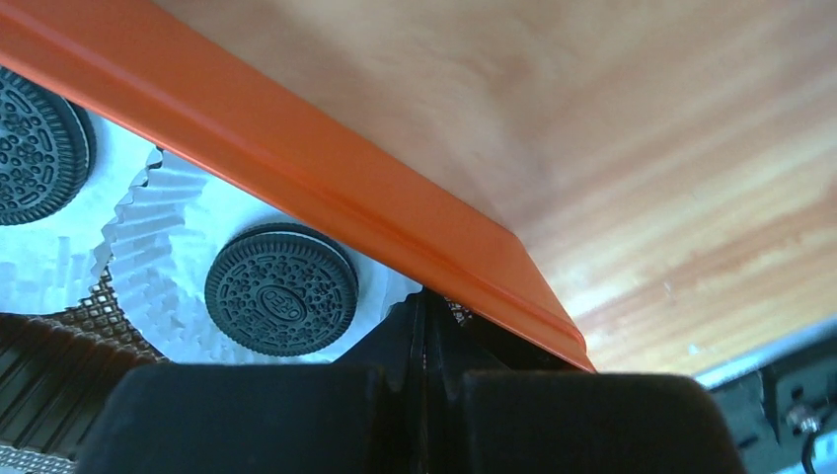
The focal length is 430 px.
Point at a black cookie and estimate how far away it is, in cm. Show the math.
Position in the image: (280, 290)
Opposite edges: (205, 290), (357, 290)
Size in the image = 357 - 205 = 152 px
True size ≈ 4.5 cm
Distance = focal length × true size / size in the image = 430 × 4.5 / 152 = 12.7 cm
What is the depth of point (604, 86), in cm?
12.8
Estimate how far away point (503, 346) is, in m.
0.107
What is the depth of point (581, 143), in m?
0.136
